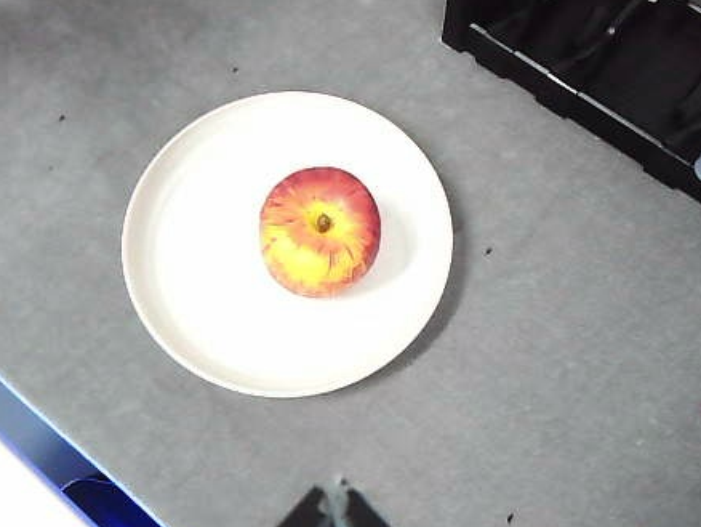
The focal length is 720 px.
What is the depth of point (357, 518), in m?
0.114
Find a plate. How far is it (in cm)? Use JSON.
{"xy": [216, 311], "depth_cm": 44.7}
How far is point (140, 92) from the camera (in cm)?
49.7
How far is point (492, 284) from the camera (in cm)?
45.1
